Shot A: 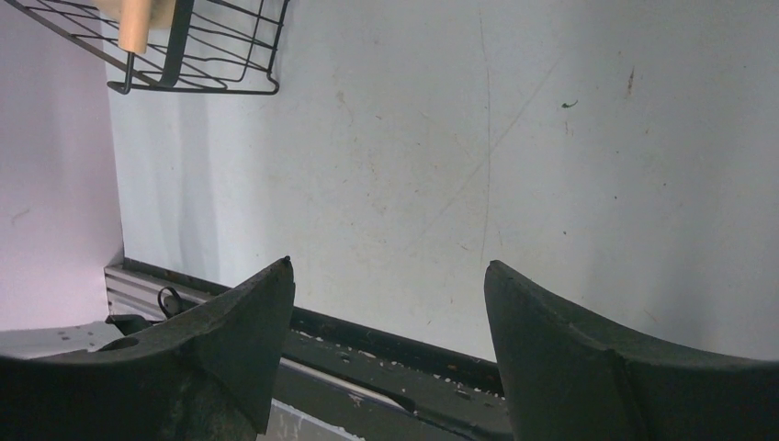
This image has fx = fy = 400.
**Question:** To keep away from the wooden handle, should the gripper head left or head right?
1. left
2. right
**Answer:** 2.

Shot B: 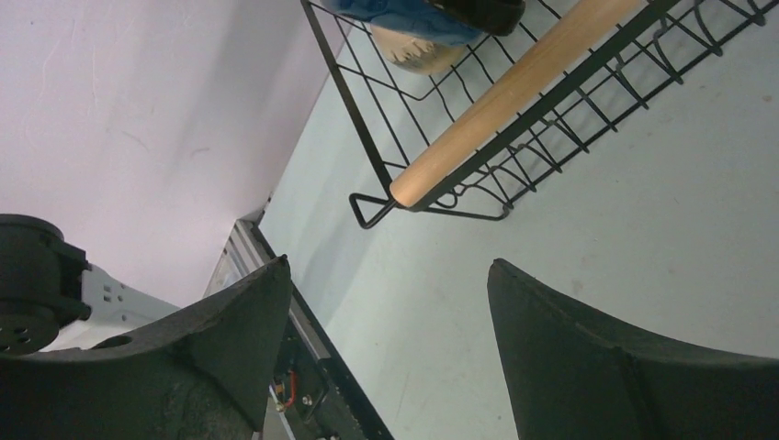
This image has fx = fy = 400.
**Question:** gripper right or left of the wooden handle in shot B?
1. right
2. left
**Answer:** 2.

